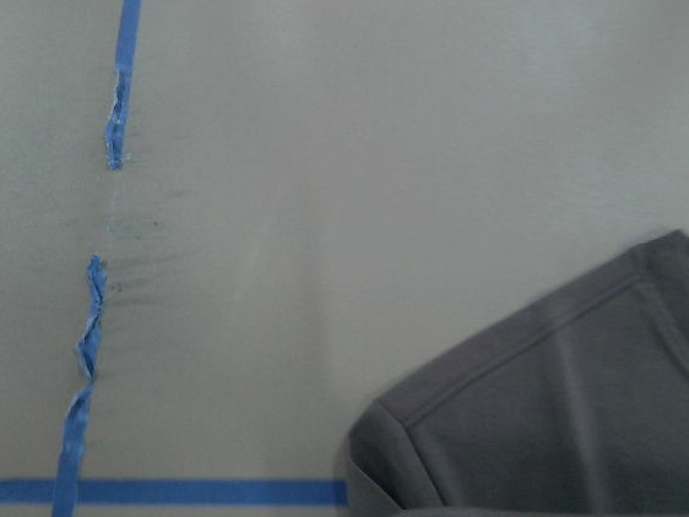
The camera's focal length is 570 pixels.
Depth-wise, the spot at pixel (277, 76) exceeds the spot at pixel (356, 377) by 4.7 cm.
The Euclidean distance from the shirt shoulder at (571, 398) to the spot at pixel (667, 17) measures 20.2 cm.
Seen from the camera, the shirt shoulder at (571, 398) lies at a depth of 23.4 cm.
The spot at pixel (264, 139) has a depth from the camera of 27.7 cm.
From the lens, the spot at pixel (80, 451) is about 23.5 cm away.
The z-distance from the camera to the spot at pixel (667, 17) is 29.0 cm.
